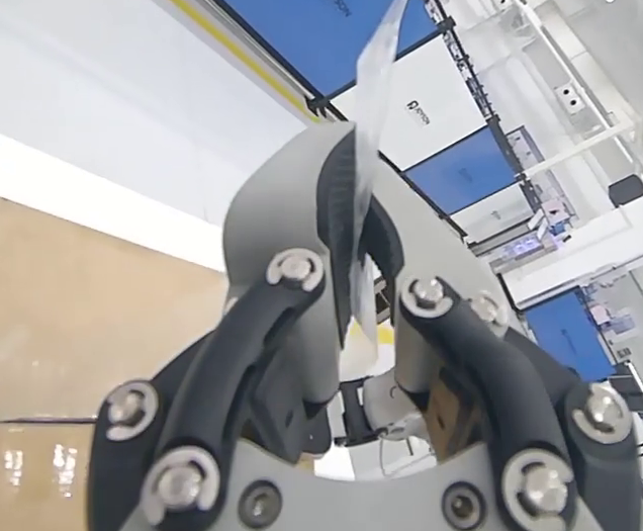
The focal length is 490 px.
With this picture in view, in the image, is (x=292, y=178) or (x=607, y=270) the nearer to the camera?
(x=292, y=178)

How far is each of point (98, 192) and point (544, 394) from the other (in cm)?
56.3

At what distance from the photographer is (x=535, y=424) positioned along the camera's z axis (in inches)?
2.77

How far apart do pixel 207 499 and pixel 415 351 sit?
1.59 inches

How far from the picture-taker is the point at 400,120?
3677mm

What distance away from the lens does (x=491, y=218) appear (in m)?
5.498

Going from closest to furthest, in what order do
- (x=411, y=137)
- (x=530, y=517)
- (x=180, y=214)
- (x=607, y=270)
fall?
1. (x=530, y=517)
2. (x=180, y=214)
3. (x=411, y=137)
4. (x=607, y=270)

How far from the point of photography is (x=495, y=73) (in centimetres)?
621.1

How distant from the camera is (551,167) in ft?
19.631

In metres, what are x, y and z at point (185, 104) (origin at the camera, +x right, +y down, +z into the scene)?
(-0.578, -0.674, 1.995)

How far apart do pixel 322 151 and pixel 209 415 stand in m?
0.063

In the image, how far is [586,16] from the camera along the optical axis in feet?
19.491

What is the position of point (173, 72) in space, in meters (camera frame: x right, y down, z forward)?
(-0.644, -0.824, 2.005)

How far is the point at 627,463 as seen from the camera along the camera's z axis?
2.69 inches

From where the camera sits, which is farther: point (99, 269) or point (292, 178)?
point (99, 269)

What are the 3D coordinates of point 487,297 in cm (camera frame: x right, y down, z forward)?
(3.1, 0.6, 9.0)

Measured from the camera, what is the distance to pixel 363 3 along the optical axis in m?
2.613

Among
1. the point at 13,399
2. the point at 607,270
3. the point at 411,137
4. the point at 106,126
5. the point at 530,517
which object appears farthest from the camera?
the point at 607,270

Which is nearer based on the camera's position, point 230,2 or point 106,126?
point 106,126

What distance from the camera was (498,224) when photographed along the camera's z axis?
5.564 meters

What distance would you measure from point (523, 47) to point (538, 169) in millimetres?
1813

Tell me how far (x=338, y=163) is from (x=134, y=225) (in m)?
0.514

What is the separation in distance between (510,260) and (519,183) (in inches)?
52.91
